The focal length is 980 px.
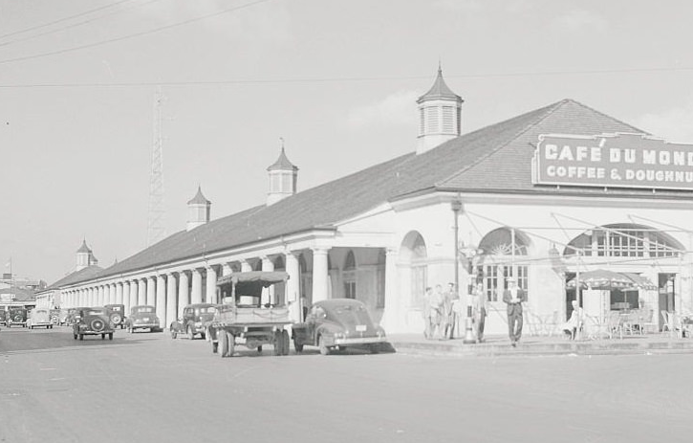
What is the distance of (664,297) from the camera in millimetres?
37282

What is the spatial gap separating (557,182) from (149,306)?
31448 millimetres

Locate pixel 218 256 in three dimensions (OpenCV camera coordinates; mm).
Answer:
(-6855, 1893, 52470)

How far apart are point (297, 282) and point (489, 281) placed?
368 inches

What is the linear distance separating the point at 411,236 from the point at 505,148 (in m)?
4.91

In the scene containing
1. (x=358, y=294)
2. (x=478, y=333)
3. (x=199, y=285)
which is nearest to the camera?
(x=478, y=333)

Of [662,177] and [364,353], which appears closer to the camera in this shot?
[364,353]

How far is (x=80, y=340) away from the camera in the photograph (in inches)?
1701

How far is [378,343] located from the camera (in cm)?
2887

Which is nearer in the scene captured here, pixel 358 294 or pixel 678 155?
pixel 678 155

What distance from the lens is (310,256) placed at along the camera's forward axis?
49066mm

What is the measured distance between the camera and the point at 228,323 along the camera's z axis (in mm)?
27510

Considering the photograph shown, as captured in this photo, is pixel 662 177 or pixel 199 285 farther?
pixel 199 285

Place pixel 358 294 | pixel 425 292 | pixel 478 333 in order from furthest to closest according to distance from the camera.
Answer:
pixel 358 294 → pixel 425 292 → pixel 478 333

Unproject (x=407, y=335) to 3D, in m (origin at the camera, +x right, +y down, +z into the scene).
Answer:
(2.24, 4.17, 35.84)

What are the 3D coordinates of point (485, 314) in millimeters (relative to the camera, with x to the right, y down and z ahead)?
(3966, 2653, 27970)

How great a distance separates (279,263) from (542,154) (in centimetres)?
2020

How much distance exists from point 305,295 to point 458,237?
16.9 meters

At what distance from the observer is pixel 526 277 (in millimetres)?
35687

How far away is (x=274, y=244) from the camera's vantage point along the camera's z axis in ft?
141

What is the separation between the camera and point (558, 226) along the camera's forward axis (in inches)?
1387

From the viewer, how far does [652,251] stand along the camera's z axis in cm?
3681

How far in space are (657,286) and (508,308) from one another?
26.2ft
